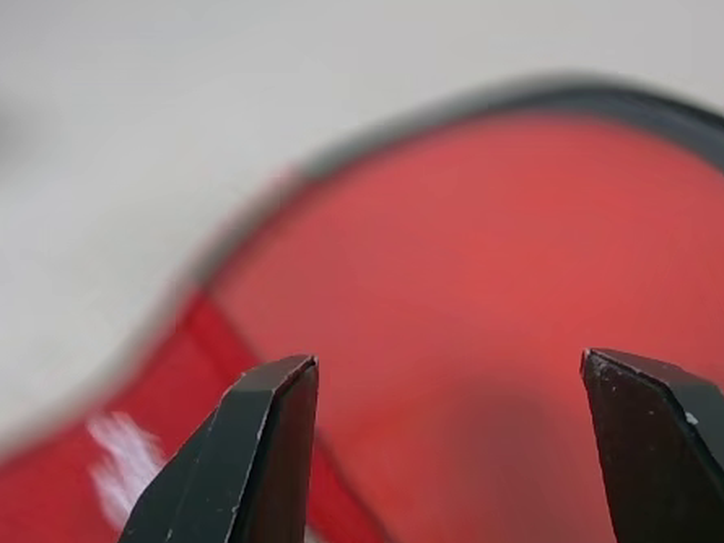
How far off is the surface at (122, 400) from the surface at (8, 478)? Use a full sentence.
In the real scene, the surface at (8, 478) and the surface at (122, 400) are separated by 0.035 meters, point to point.
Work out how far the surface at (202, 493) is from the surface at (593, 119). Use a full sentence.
Between the surface at (202, 493) and the surface at (593, 119), the distance is 0.175 meters.
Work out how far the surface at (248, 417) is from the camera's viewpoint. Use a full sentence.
The surface at (248, 417) has a depth from the camera of 0.074 meters.
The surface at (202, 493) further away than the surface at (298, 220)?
No.
